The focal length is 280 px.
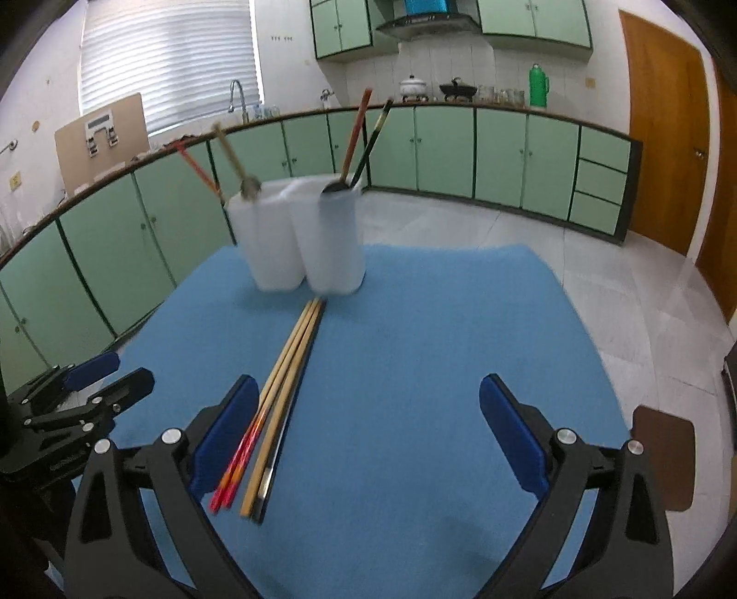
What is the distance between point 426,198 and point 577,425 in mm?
2158

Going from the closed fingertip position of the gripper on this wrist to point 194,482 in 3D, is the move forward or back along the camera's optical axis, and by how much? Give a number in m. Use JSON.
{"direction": "back", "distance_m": 0.077}

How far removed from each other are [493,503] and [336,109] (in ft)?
7.352

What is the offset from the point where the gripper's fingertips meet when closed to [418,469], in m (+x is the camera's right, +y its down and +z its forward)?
(0.031, 0.076, 0.034)

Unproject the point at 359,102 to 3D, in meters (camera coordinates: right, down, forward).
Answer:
(-0.118, -2.068, 2.399)

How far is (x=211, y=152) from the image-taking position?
1.146 metres

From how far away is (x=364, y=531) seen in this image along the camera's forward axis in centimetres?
13.1

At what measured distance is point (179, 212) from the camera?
1125mm

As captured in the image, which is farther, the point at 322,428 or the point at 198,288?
the point at 198,288

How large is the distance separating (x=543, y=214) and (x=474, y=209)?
1.690 ft

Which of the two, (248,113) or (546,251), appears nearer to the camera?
(546,251)

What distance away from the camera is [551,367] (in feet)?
0.699

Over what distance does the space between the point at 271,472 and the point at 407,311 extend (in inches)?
7.91

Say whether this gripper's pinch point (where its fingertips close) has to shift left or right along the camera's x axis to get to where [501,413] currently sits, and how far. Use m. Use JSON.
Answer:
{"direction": "right", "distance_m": 0.045}

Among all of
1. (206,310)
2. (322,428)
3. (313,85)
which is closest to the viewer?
(322,428)

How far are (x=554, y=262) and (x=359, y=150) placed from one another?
1.707 m

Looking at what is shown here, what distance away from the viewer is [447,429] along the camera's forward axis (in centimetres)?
18.5

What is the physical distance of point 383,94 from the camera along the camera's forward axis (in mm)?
2219

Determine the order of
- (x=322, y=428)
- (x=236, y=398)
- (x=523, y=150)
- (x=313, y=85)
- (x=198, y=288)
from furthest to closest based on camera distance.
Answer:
(x=313, y=85) > (x=523, y=150) > (x=198, y=288) > (x=322, y=428) > (x=236, y=398)

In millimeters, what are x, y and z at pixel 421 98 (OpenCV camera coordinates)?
(412, -1642, 1833)

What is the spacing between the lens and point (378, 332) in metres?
0.271

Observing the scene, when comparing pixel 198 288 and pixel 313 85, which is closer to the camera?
pixel 198 288

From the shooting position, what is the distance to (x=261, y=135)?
1331 millimetres

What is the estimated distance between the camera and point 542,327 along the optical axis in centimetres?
25.3

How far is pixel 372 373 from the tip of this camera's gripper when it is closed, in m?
0.107

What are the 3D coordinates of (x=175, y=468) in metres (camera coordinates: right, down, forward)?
(-0.049, 0.042, 0.049)

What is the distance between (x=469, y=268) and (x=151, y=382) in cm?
35.4
